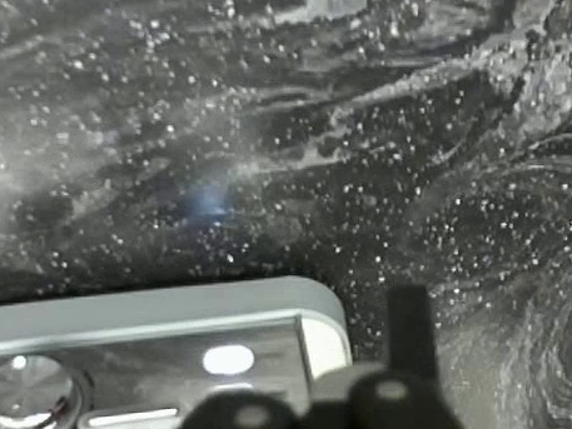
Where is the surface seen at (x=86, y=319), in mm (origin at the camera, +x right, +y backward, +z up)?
(-68, -325, -37)

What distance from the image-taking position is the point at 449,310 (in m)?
0.379

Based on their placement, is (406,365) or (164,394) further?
(164,394)

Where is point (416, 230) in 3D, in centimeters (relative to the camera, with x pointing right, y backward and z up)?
(5.0, -34.9, -0.6)

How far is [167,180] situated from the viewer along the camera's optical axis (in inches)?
12.47

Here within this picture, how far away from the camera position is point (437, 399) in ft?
0.407

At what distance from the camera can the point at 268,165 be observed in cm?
31.9

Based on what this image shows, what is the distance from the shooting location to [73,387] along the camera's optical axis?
303 millimetres

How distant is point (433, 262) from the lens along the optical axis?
0.360 m

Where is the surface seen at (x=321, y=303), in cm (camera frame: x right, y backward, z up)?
(1.3, -33.9, -3.3)

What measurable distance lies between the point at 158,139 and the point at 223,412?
0.197 metres

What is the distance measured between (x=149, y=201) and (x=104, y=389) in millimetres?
65

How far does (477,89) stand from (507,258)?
0.085m

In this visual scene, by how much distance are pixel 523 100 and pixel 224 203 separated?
0.111 metres

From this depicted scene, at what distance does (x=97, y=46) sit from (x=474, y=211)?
0.497ft

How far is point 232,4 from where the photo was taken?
280mm

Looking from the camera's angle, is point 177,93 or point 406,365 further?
point 177,93

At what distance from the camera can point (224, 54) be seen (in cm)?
29.0

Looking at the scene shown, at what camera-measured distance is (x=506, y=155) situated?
33.1 cm

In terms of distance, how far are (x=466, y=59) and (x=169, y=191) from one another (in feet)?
0.361
